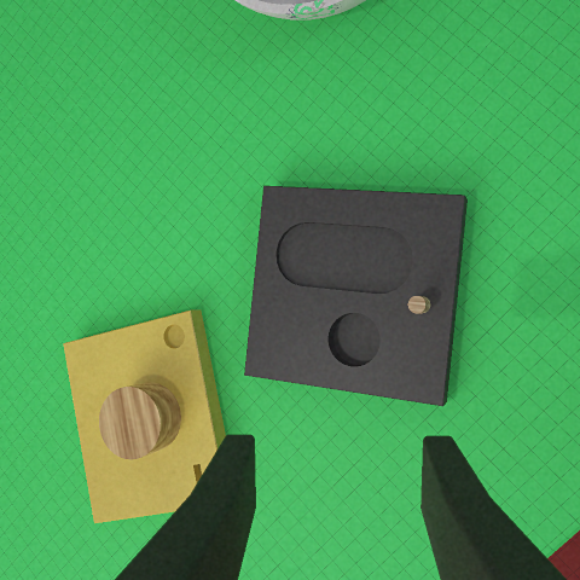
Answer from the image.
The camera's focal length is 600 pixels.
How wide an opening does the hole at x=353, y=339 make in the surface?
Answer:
2.6 centimeters
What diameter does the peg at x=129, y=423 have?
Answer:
3.7 centimeters
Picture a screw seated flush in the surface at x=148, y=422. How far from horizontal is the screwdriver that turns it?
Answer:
90 degrees
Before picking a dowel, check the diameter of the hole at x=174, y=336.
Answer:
1.3 centimeters
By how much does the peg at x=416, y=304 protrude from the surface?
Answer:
1.5 centimeters
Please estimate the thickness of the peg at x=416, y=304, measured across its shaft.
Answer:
0.8 centimeters
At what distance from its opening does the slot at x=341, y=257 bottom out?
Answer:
0.3 centimeters
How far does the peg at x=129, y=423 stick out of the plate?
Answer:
1.9 centimeters
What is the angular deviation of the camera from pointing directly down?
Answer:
22 degrees
